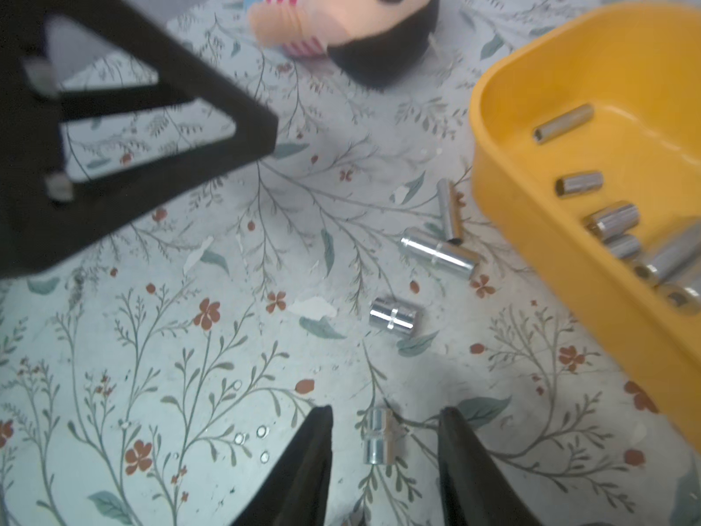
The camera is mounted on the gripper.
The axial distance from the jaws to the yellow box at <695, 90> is 0.15 meters.
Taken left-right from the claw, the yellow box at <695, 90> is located 0.20 meters to the right.
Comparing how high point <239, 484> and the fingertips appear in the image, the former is lower.
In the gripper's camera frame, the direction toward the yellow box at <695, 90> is up.
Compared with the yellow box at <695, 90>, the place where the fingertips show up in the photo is lower.
